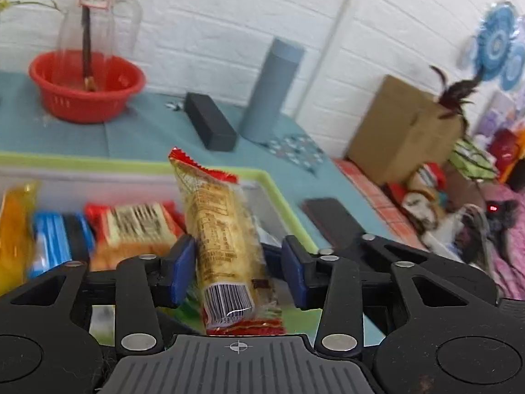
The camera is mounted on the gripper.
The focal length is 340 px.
the grey-blue bottle at x=285, y=55 width, estimated: 2 inches
max dimension of the grey-blue bottle at x=285, y=55: 7 inches
est. distance the grey-blue bottle at x=285, y=55 to the red basket at x=117, y=77: 11 inches
